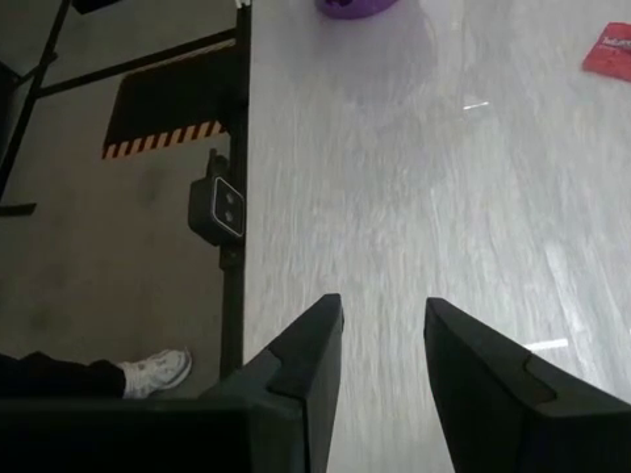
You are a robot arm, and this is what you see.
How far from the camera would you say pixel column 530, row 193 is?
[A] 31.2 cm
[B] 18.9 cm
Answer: [A]
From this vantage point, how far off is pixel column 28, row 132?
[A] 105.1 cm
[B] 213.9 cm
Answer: [B]
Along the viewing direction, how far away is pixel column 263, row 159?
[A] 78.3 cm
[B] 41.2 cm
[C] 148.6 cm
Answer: [B]
